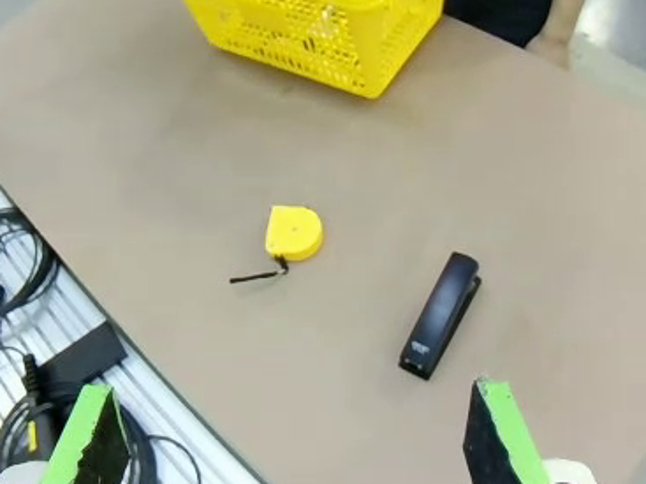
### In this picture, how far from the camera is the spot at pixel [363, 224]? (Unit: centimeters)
About 68.9 centimeters.

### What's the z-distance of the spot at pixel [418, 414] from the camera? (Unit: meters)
About 0.574 meters.

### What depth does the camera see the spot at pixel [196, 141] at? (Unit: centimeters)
About 79.2 centimeters.

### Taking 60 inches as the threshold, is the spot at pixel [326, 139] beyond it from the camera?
No.

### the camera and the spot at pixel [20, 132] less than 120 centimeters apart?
Yes.

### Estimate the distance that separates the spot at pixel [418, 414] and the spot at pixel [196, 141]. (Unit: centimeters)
About 43.8 centimeters.

